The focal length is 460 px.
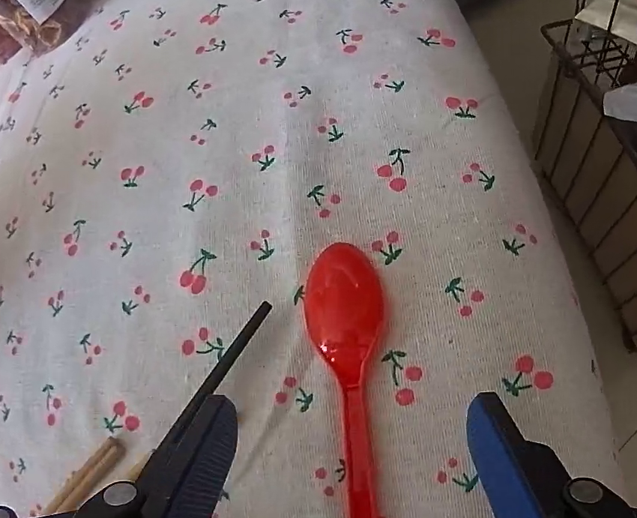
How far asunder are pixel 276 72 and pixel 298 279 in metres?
0.104

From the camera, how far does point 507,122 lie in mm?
178

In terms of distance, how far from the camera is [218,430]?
98 mm

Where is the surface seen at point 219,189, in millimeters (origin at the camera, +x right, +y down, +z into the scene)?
(-41, -29, 188)

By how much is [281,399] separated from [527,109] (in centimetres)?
50.8

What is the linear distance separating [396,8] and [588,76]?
0.597ft

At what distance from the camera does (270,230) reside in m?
0.175

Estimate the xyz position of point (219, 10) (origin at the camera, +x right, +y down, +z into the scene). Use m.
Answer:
(-0.058, -0.140, 0.231)

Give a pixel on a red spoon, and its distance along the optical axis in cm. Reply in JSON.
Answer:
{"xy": [356, 380], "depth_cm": 14.5}

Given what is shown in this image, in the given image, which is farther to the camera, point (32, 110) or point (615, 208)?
point (615, 208)

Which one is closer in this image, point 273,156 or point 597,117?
point 273,156

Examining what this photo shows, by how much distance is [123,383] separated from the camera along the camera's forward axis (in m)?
0.167

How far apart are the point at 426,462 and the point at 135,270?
0.445 ft

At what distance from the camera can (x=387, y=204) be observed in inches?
6.62

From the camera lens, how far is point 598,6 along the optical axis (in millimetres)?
234

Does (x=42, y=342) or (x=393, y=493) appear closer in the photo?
(x=393, y=493)

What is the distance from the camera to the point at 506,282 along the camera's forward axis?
14.6 centimetres

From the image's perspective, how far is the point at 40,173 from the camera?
8.69 inches
